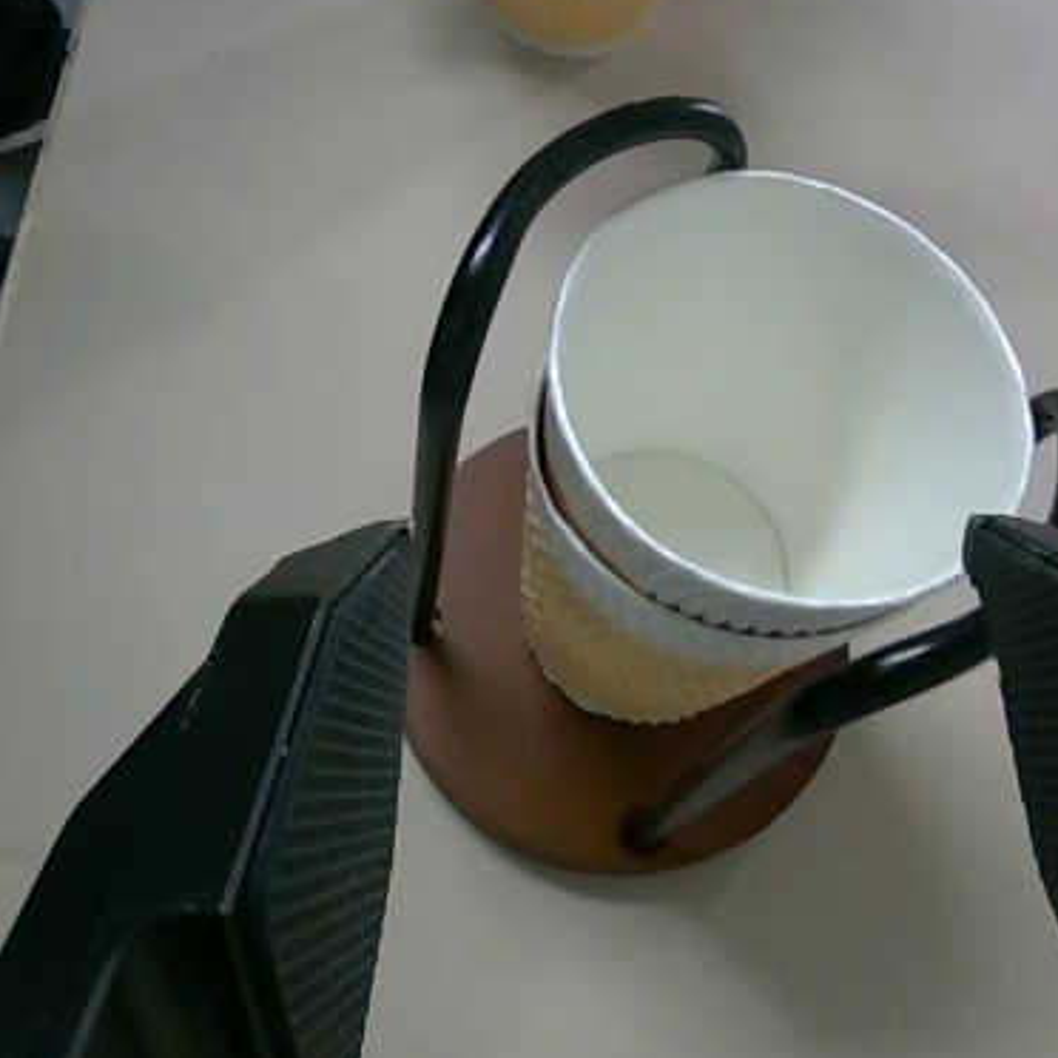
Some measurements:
From the image, the width of the paper cup at (789, 410) is estimated at 7.1 centimeters.
Measured from the camera, the paper cup at (789, 410) is 21.7 centimeters away.
